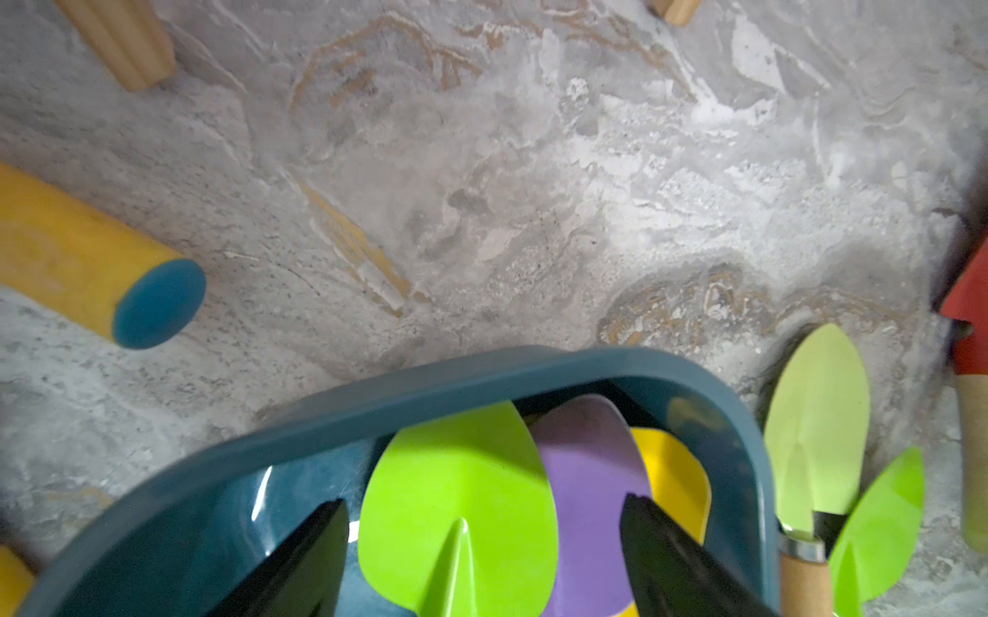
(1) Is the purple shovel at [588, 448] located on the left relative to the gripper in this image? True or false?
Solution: false
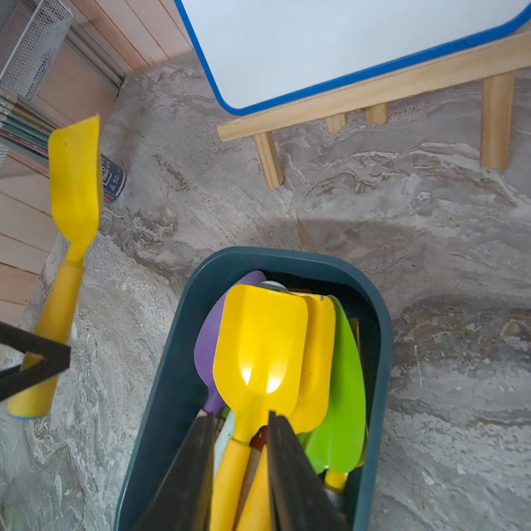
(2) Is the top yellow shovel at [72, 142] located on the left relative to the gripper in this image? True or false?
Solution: true
